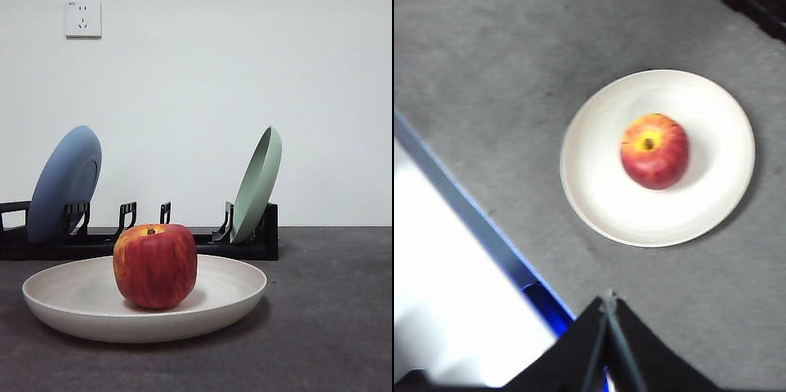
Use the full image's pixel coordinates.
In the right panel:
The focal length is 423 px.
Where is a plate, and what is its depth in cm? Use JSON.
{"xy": [614, 197], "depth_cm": 46.0}
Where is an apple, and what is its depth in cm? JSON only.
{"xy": [654, 151], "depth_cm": 40.5}
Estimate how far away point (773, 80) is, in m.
0.471
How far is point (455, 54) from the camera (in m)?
0.548
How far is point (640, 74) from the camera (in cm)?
47.5
